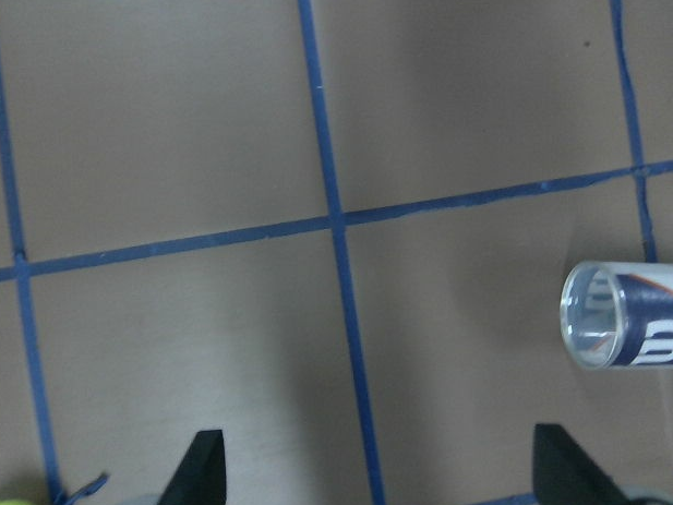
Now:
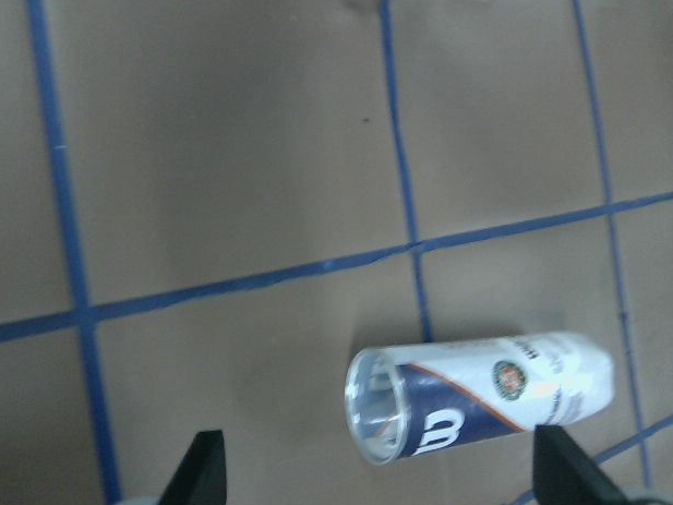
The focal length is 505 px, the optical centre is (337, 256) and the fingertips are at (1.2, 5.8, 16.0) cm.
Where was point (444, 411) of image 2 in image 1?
[667, 321]
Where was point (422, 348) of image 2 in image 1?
[646, 265]
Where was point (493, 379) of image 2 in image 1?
out of view
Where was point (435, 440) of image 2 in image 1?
[656, 350]
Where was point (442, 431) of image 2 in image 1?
[664, 342]
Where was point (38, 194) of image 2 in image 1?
[303, 125]
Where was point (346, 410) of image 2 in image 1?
[560, 322]
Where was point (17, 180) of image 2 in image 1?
[289, 115]
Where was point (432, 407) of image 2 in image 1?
[654, 318]
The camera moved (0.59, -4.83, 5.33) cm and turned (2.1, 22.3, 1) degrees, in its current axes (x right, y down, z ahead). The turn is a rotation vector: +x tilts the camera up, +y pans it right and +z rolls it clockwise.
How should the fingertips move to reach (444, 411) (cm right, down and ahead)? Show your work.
Same point in image 1: (667, 321)
Lens distortion: small
Without the rotation = (667, 321) rotated by (-2.1, -22.3, -1) degrees = (436, 326)
Parallax in y = 326 - 411 = -85 px
Pixels from centre = 326 - 256 = 70 px
Depth = (focal length * move down - pixels from centre * move ahead) / parallax = (505 * (-4.83) - 70 * 5.33) / (-85) = (-2439.15 - 373.1) / (-85) = -2812.25 / (-85) = 33.1 cm
Right of the camera = (x - centre x) * depth / focal length = (444 - 337) * 33.1 / 505 = 7.0 cm
Down from the camera = (y - centre y) * depth / focal length = (411 - 256) * 33.1 / 505 = 10.2 cm
Offset = (right, down, depth) - fingertips = (7.0, 10.2, 33.1) - (1.2, 5.8, 16.0) = (5.8, 4.4, 17.1) cm
Between the fingers? no
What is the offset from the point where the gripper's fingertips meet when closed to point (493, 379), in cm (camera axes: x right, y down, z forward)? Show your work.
Same point in image 1: out of view, so can't triangulate
Depth ~ 35.0 cm
Right of the camera = (x - centre x) * depth / focal length = (493 - 337) * 35.0 / 505 = 10.8 cm
Down from the camera = (y - centre y) * depth / focal length = (379 - 256) * 35.0 / 505 = 8.5 cm
Offset = (right, down, depth) - fingertips = (10.8, 8.5, 35.0) - (1.2, 5.8, 16.0) = (9.6, 2.7, 19.0) cm
Between the fingers? no
